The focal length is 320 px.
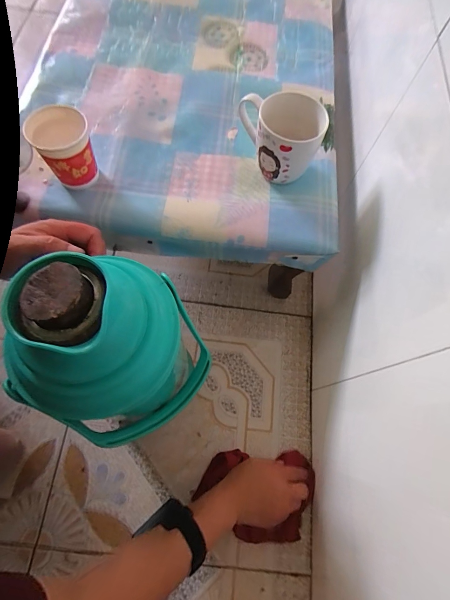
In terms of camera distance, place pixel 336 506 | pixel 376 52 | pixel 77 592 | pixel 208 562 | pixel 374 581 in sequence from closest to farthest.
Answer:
pixel 77 592
pixel 374 581
pixel 336 506
pixel 208 562
pixel 376 52

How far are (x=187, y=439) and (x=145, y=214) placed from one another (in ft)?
1.18

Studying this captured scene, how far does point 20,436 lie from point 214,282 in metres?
0.41

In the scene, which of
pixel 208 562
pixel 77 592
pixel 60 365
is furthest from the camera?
pixel 208 562

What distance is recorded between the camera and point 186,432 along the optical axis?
0.53 m

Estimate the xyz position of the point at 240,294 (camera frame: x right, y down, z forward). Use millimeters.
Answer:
(30, -10, 619)

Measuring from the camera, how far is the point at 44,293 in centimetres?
20.8

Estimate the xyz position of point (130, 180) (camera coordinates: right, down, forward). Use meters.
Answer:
(-0.129, -0.163, 0.435)

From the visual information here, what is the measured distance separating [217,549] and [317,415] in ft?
0.81

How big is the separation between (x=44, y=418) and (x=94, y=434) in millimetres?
240

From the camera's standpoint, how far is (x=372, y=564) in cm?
31.7

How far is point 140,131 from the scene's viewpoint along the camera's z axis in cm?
46.7

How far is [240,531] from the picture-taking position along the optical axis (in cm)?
47.1

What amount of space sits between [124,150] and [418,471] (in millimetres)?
498

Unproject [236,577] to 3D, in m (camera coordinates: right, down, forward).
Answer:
(0.017, 0.400, 0.461)

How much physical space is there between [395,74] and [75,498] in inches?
33.35

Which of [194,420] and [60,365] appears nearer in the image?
[60,365]

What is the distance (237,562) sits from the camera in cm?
46.7

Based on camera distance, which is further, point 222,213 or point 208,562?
point 208,562

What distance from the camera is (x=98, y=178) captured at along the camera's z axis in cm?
43.3

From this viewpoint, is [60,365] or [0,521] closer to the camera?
[60,365]

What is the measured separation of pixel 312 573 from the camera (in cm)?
45.7

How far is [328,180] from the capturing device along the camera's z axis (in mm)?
455
